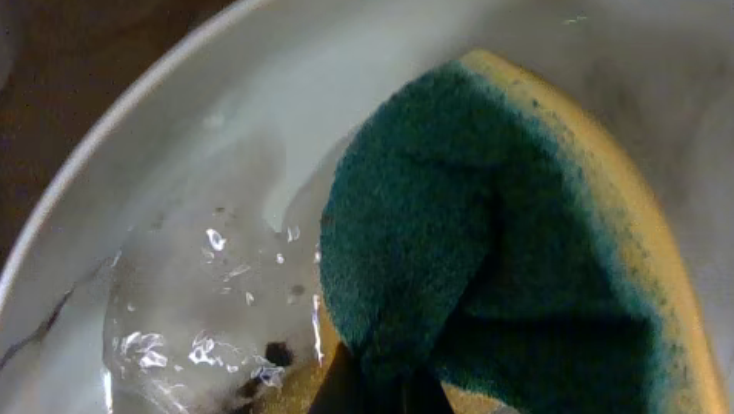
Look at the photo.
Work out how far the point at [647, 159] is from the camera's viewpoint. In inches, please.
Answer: 3.9 inches
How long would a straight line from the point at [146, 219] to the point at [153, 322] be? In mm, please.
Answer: 21 millimeters
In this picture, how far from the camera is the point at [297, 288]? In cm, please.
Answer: 9.8 centimeters
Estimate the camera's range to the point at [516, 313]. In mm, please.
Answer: 88 millimeters
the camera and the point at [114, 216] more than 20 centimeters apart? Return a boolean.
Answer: False
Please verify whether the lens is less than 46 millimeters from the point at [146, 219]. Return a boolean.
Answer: False
